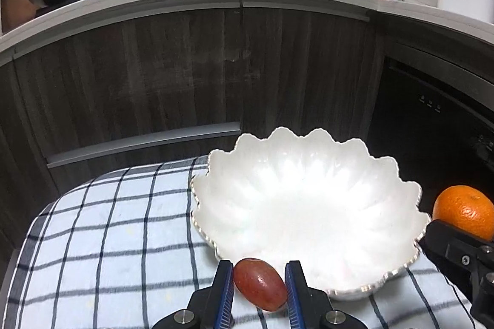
Side to side, the width of the small red oval fruit at (258, 282) is about 19mm.
Judging from the image, the small red oval fruit at (258, 282) is about 29mm long.
Along the camera's viewing axis, the black-and-white checked cloth is 292mm out.
